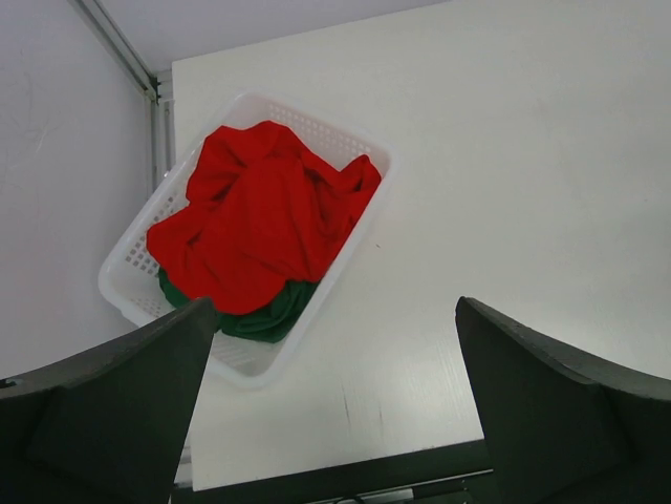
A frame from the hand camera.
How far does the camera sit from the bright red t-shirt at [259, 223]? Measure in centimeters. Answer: 49.8
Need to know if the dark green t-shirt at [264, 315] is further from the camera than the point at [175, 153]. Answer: no
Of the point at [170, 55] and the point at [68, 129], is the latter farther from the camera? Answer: no
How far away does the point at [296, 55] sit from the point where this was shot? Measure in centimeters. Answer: 71.6
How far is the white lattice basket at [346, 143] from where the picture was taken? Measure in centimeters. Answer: 54.8
